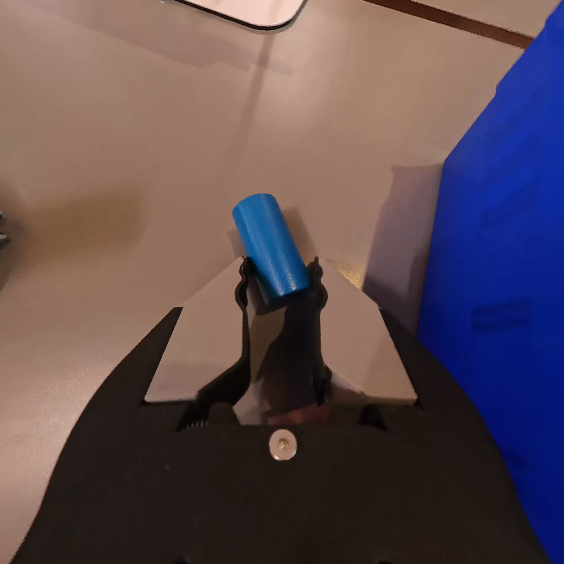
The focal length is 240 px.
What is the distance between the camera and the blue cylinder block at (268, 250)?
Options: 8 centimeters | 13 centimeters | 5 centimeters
13 centimeters

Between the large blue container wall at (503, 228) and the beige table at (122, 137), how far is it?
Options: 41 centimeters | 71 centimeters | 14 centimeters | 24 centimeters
24 centimeters

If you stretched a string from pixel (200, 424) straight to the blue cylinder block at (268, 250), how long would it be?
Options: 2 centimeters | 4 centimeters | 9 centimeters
9 centimeters

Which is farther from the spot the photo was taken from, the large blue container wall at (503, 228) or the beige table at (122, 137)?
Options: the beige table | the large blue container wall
the beige table

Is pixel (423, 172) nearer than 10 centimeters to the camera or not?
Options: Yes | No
No

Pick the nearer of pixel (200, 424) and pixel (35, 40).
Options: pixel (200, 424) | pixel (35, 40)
pixel (200, 424)

